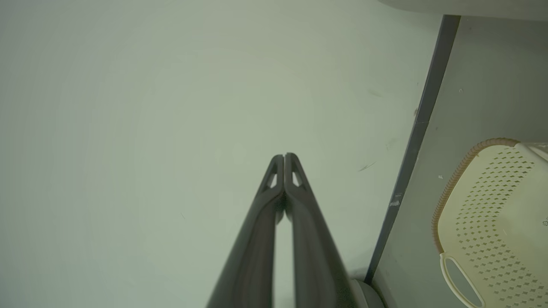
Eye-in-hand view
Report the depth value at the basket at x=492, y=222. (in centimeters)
42 centimetres
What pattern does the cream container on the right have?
It is covered in rows of small holes.
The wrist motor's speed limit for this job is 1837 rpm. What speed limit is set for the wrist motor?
1837 rpm
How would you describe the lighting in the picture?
Dim, with a greenish tint
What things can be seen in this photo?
Gripper fingers, a pale flat surface, a dark strip, a cream basket
